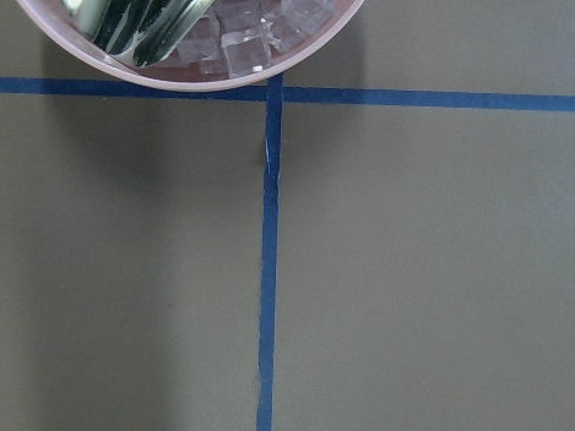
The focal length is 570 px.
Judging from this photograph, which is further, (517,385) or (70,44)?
(517,385)

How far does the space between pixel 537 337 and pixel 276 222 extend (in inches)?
7.48

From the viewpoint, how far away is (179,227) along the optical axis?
0.36 meters

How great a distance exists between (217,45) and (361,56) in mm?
101

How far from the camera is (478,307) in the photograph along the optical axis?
14.91 inches

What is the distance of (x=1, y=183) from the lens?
1.161 feet

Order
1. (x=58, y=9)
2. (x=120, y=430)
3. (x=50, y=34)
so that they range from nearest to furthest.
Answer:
(x=50, y=34), (x=58, y=9), (x=120, y=430)

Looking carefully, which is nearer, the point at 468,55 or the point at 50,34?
the point at 50,34

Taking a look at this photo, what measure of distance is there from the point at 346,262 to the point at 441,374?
0.322ft

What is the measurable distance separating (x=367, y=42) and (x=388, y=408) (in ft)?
0.79

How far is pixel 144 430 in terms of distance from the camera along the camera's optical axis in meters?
0.36

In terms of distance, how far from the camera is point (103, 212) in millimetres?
359

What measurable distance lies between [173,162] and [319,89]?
0.10 meters

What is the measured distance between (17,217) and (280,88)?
18.7 cm

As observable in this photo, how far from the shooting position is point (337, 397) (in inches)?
14.70

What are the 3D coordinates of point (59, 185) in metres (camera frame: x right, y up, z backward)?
(-0.146, 0.019, -0.356)

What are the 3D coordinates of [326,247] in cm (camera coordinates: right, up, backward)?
(2.5, -2.1, -37.0)

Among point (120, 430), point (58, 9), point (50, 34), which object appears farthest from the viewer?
point (120, 430)

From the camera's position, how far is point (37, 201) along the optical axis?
0.36 metres

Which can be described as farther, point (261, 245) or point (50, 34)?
point (261, 245)

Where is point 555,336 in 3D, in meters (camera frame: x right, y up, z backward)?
(0.178, -0.080, -0.384)

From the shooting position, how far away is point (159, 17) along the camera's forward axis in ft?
0.98

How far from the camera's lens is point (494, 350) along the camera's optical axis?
14.98 inches
